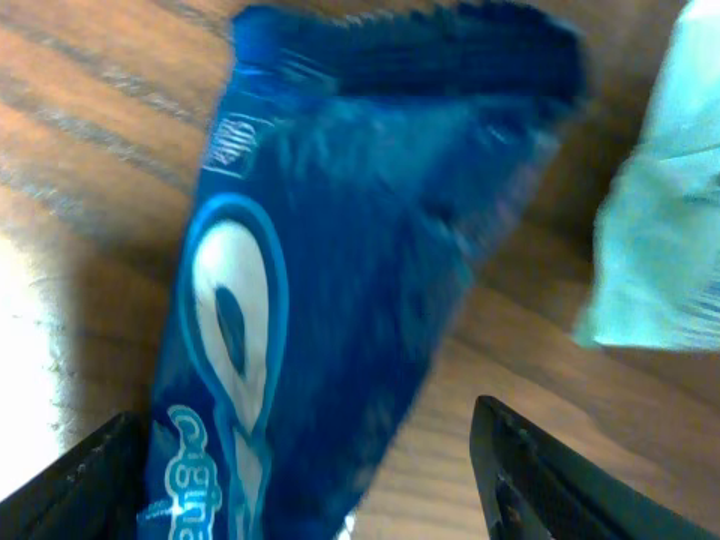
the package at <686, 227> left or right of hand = right
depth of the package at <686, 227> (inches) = 4
